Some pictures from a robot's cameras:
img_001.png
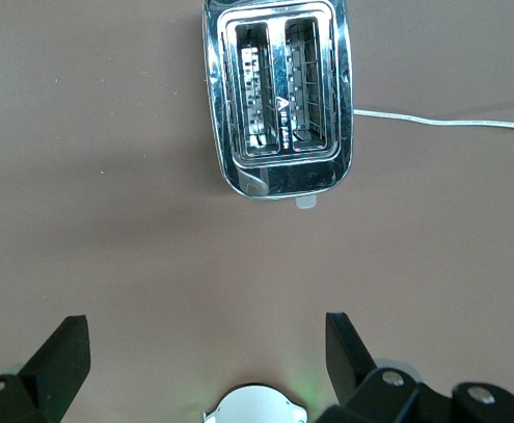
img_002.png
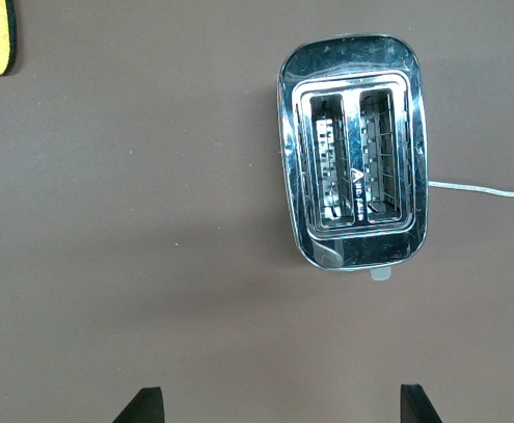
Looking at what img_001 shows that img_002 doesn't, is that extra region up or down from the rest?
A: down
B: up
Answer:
A: down
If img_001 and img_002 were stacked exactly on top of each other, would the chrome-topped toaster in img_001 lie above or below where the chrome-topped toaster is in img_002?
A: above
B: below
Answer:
A: above
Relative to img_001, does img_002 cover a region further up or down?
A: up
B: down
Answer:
A: up
